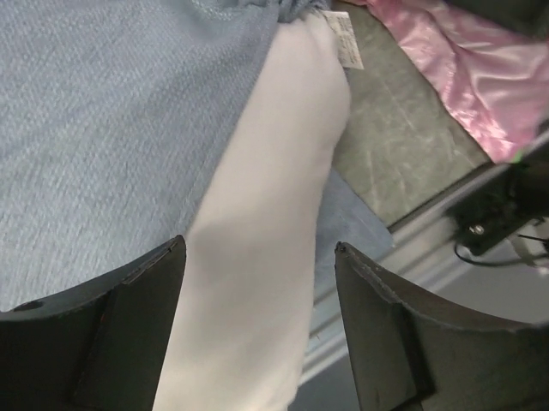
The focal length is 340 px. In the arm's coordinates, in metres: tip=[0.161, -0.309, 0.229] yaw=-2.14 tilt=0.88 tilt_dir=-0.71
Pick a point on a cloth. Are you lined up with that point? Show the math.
Cloth: pixel (486, 70)
Going straight down, the gripper lands at: (251, 237)
Error right in the picture: about 0.260 m
Error up in the picture: about 0.163 m
Picture right, in the arm's axes = (cos(yaw), sin(yaw)) = (cos(-2.14), sin(-2.14)) = (-0.539, -0.842)
Picture up, in the arm's axes = (-sin(yaw), cos(yaw)) = (0.842, -0.539)
Move = error right * picture right + error up * picture up = 0.260 * (-0.539, -0.842) + 0.163 * (0.842, -0.539) = (-0.003, -0.307) m
New position = tip + move = (0.161, -0.309) + (-0.003, -0.307) = (0.158, -0.616) m
Length of the move = sqrt((-0.003)^2 + (-0.307)^2) = 0.307 m
Lined up (within 0.02 m)? 0.307 >= 0.02, so no
